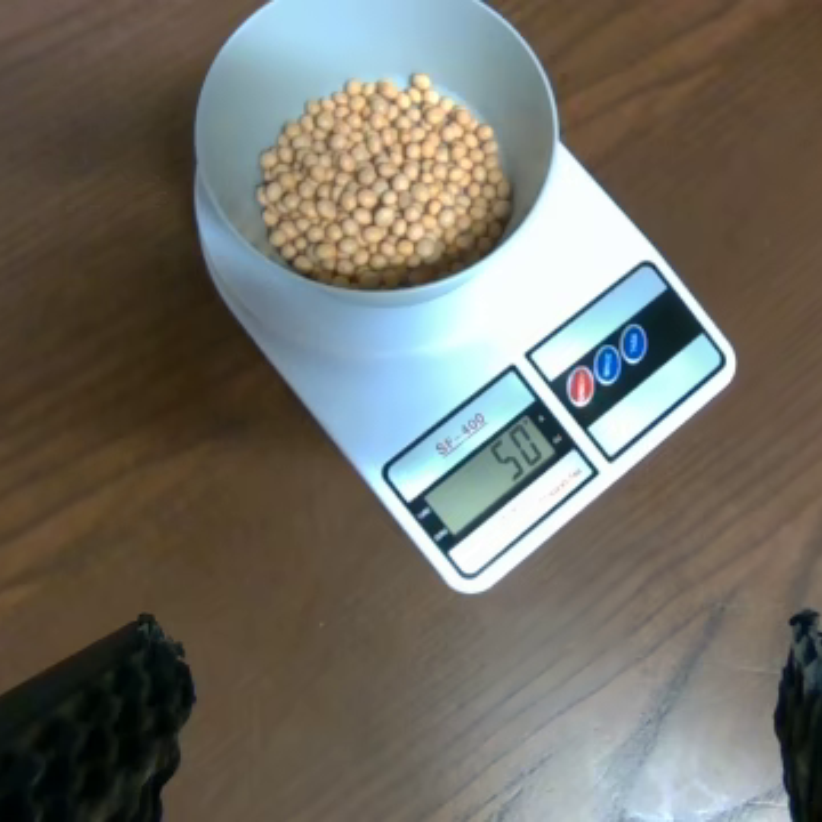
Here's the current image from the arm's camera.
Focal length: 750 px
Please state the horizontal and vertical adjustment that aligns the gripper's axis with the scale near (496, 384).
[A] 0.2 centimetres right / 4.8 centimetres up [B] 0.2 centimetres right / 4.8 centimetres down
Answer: [B] 0.2 centimetres right / 4.8 centimetres down
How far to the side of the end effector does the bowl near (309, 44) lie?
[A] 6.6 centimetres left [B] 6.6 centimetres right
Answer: [A] 6.6 centimetres left
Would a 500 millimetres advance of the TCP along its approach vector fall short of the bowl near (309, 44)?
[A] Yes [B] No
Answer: [B] No
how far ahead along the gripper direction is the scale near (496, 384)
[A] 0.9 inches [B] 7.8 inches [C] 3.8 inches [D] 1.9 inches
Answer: [B] 7.8 inches
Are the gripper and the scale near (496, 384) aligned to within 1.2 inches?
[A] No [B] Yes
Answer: [A] No
